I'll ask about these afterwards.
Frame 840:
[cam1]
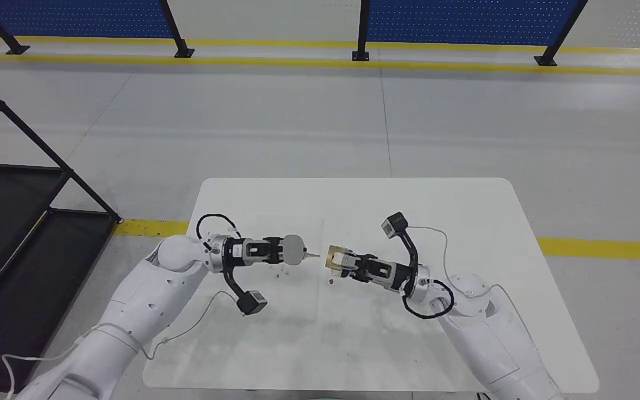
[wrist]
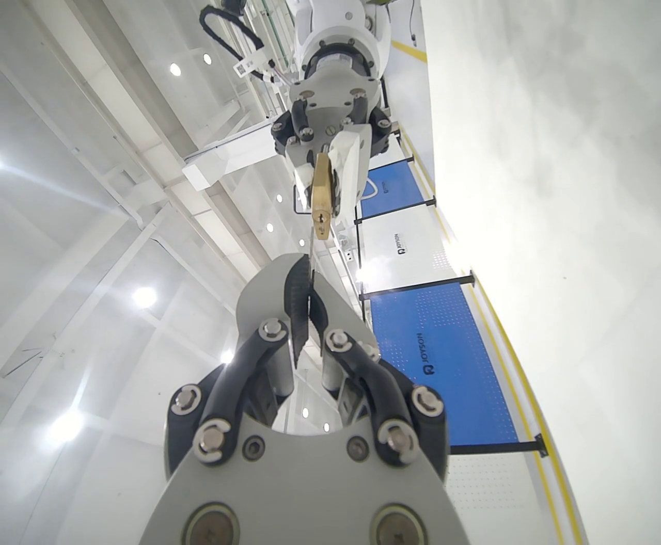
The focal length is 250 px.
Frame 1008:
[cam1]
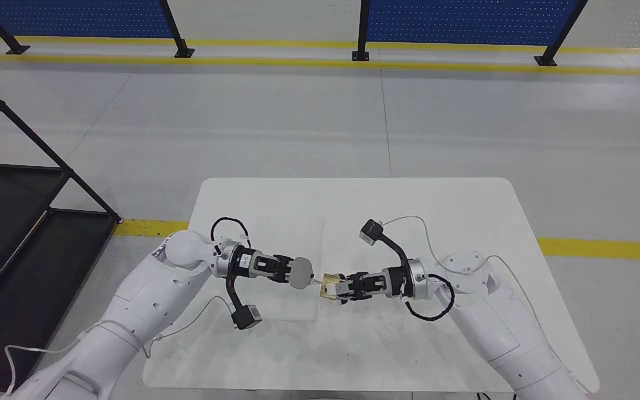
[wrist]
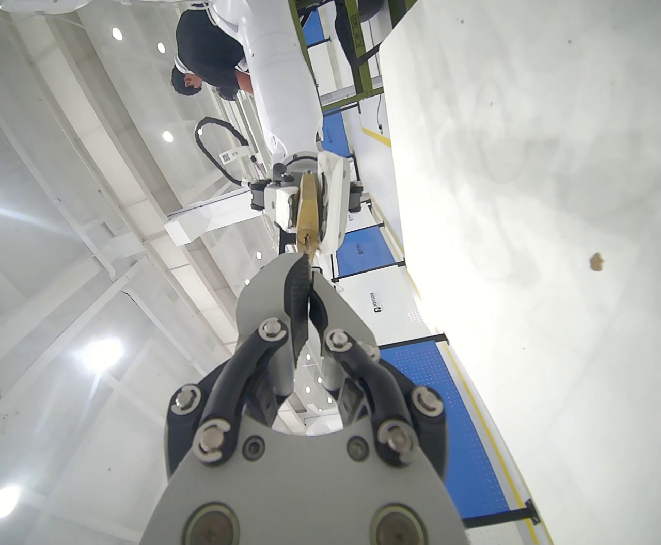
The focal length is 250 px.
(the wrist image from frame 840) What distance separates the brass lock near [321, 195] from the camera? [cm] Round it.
Roughly 15 centimeters from the viewpoint.
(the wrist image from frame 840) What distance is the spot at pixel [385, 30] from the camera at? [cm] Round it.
24 centimeters, roughly.
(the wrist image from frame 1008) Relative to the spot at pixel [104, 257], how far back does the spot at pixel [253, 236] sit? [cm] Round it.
Just about 254 centimeters.
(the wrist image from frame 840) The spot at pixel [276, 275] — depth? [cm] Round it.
Roughly 11 centimeters.
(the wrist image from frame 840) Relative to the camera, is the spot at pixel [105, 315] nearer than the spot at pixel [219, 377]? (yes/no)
no
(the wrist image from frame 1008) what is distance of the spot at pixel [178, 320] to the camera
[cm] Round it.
Looks like 348 centimeters.
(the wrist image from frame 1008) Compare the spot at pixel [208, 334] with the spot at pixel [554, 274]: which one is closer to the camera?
The closer one is the spot at pixel [554, 274].
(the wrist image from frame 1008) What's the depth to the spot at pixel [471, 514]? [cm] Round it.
Estimated at 143 centimeters.
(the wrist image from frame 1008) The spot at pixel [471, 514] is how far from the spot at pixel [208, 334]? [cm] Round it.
Approximately 380 centimeters.
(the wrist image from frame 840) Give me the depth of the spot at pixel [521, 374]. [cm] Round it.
Looks like 168 centimeters.
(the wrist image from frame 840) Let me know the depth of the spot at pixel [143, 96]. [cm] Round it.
That's 296 centimeters.
